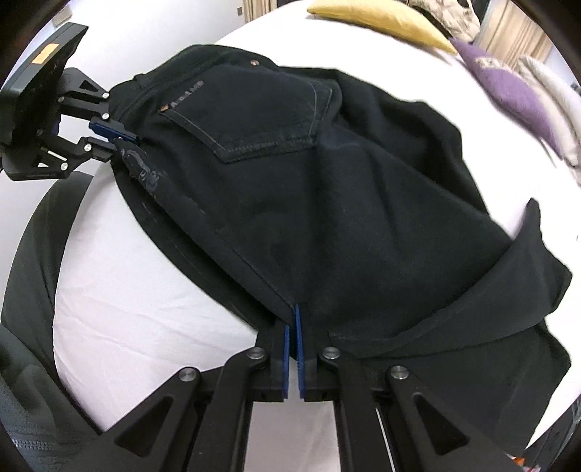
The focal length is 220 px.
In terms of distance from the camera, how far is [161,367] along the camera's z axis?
0.128m

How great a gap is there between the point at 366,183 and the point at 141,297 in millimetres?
183

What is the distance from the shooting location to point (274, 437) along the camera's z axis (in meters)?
0.121

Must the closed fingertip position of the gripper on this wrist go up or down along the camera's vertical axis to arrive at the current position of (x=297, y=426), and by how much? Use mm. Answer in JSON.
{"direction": "down", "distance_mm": 88}

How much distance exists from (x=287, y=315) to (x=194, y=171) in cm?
12.0

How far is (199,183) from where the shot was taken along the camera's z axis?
14.4 cm

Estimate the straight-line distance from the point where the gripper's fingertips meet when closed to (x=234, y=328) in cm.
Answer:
4.2

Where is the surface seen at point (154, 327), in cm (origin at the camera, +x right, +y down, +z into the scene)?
(-10.0, 5.5, 13.7)

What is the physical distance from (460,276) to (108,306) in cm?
27.3

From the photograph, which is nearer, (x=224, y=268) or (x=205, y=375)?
(x=205, y=375)

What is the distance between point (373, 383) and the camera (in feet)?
0.213

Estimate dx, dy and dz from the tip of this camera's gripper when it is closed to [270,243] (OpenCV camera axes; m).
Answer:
(-0.013, -0.043, 0.009)

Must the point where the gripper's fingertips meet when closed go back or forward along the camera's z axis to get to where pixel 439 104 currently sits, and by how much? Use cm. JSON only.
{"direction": "forward", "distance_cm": 10.8}

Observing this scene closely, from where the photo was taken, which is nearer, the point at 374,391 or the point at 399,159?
the point at 374,391

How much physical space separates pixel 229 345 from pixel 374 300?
9.8 centimetres

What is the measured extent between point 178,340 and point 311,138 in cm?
17.5

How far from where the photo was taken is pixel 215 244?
130 millimetres

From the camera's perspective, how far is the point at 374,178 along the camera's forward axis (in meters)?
0.141

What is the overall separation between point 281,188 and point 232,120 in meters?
0.073

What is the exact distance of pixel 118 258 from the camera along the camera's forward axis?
5.69 inches

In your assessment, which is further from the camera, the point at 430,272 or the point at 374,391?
the point at 430,272

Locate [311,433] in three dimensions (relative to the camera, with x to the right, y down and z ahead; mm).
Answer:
(15, 131, 123)

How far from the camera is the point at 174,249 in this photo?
0.141 meters

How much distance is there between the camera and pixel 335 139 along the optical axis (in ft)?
0.487

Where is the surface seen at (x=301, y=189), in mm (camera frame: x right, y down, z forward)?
(7, -42, 145)
